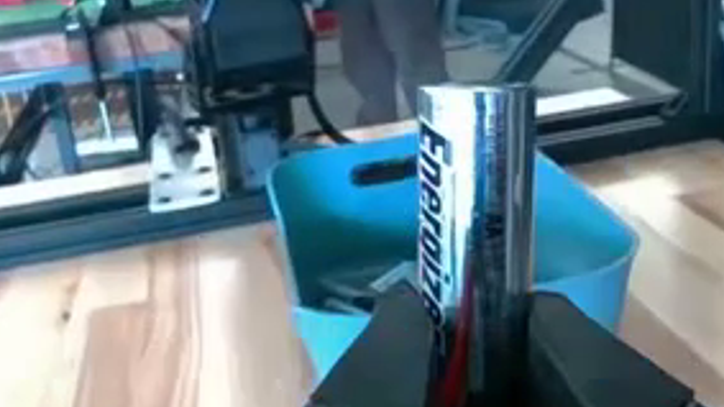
the spot at (643, 311) or the spot at (62, 85) nearer to camera
Comparing how far the spot at (643, 311) and the spot at (62, 85) are from the camera, the nearer is the spot at (643, 311).
Would you say the spot at (323, 328) sits under 50 cm away from the camera?
yes
From the spot at (607, 241), how far is the spot at (62, 85)?
The distance separating the spot at (607, 241) and the spot at (62, 85) is roughly 139.9 cm.
What's the distance from my viewpoint to the spot at (607, 241)?
The distance between the lens and the spot at (607, 241) is 37.9 cm.
So how far away from us is the spot at (180, 124) in this picture?
The camera's distance to the spot at (180, 124) comes out to 75.3 cm.
How far away from the viewer does the spot at (482, 131) sit?
The picture puts the spot at (482, 131) at a depth of 9.4 cm.
If you stretched a string from the spot at (323, 328) straight to the spot at (525, 398), how long would it be?
The straight-line distance between the spot at (323, 328) and the spot at (525, 398) is 21.7 cm.
What depth would a depth sensor at the camera report for the spot at (525, 398)?
From the lens, the spot at (525, 398) is about 9.5 cm away.
